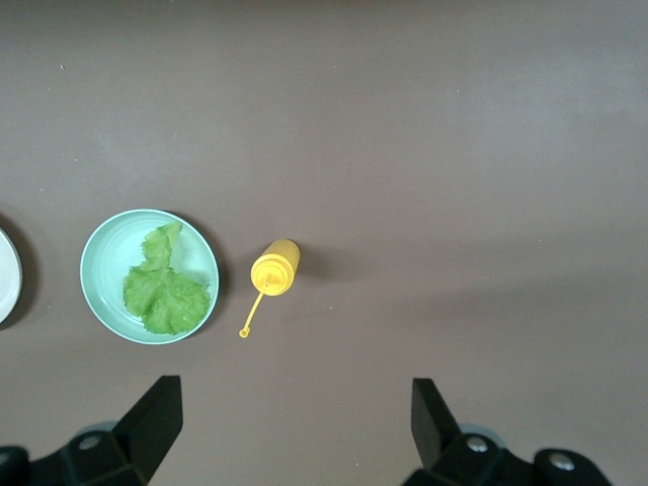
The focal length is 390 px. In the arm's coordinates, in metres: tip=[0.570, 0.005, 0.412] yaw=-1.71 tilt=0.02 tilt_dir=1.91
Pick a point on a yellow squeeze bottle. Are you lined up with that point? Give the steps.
Yellow squeeze bottle: at (275, 268)
Spot straight below the gripper: (321, 250)
Offset right in the image ≈ -0.046 m
Offset up in the image ≈ 0.001 m
Image right, in the arm's axes = (cos(yaw), sin(yaw)) = (cos(-1.71), sin(-1.71)) = (-0.139, -0.990)
Image up, in the arm's axes = (-sin(yaw), cos(yaw)) = (0.990, -0.139)
Move = offset right × image right + offset up × image up = -0.046 × (-0.139, -0.990) + 0.001 × (0.990, -0.139) = (0.007, 0.045) m
Goal = tip + move = (0.570, 0.005) + (0.007, 0.045) = (0.577, 0.050) m
Distance to move = √(0.007² + 0.045²) = 0.046 m
Lined up (within 0.02 m)? 0.046 ≥ 0.02, so no
